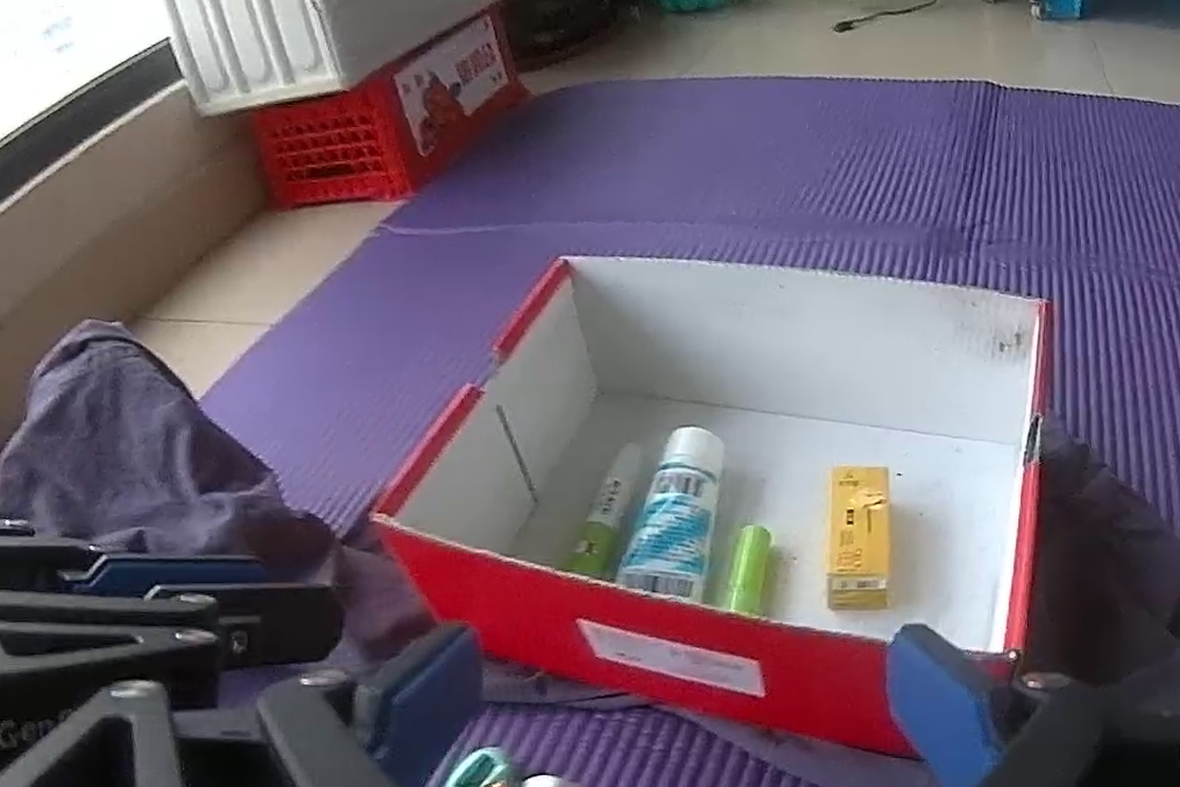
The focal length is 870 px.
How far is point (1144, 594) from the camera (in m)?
0.390
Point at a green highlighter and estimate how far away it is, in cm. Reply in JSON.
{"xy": [756, 563], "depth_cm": 44.2}
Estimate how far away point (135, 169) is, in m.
0.850
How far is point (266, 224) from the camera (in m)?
0.986
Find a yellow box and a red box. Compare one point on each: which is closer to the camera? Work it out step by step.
Yellow box: pixel (860, 489), depth ≈ 44.0 cm
Red box: pixel (381, 136), depth ≈ 92.7 cm
Comparison: 44.0 < 92.7
Closer: yellow box
